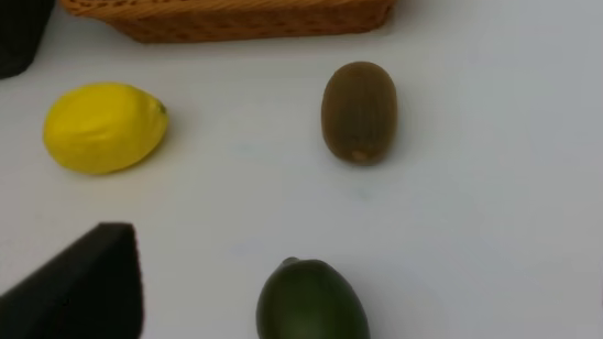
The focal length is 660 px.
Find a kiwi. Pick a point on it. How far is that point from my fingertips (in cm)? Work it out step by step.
Where the fingertips would meet: at (375, 252), depth ≈ 12.0 cm
Kiwi: at (358, 111), depth ≈ 44.3 cm
Ahead = object depth - fingertip depth = 44.3 - 12.0 = 32.3 cm
Right of the fingertips ≈ 0.1 cm
Down from the fingertips ≈ -1.1 cm
Total distance = sqrt(ahead^2 + right^2 + down^2) = sqrt(32.3^2 + 0.1^2 + (-1.1)^2) = 32.3 cm
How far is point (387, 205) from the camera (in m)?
0.436
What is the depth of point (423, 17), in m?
0.553
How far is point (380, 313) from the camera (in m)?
0.388
